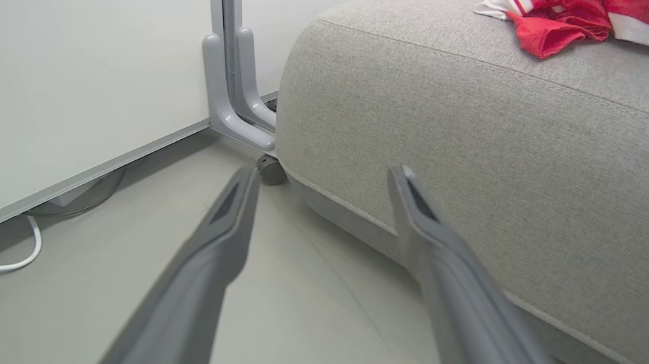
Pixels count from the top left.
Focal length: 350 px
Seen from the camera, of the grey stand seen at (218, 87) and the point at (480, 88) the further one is the grey stand seen at (218, 87).
